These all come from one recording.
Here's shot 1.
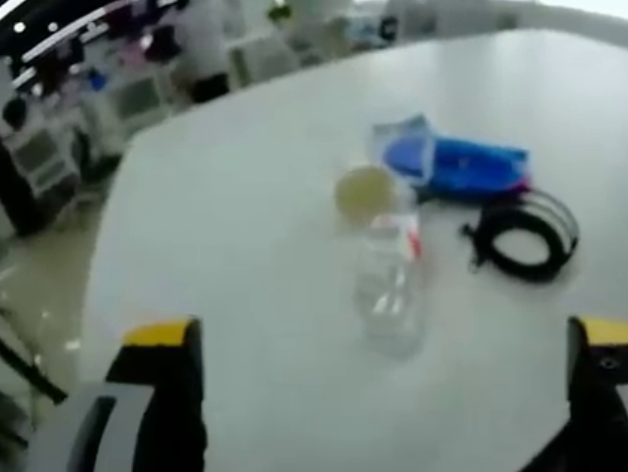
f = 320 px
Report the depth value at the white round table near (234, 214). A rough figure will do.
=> 45 centimetres
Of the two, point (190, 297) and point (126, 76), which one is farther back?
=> Point (126, 76)
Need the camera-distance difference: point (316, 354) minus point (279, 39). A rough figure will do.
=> -249 centimetres
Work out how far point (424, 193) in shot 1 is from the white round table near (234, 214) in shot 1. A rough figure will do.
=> 27 centimetres
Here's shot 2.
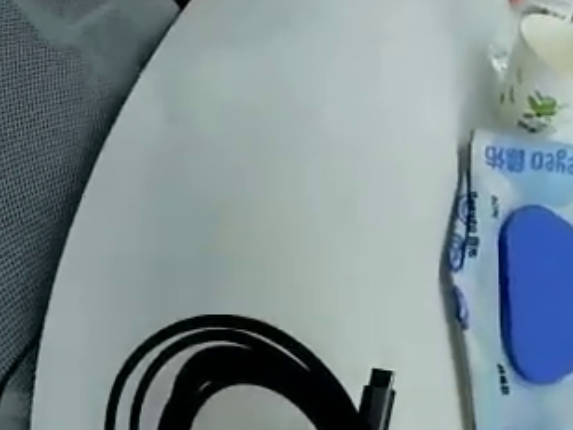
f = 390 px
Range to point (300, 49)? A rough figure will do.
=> 31 centimetres
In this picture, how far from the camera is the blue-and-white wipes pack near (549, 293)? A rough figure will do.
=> 19 centimetres
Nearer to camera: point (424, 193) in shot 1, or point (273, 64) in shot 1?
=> Point (424, 193) in shot 1
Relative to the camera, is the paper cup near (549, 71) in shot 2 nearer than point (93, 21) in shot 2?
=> Yes
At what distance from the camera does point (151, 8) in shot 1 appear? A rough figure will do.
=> 221 centimetres
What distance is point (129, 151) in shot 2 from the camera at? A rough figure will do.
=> 28 centimetres
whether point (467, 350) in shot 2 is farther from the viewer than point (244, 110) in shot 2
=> No
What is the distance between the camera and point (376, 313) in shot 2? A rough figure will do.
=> 20 centimetres
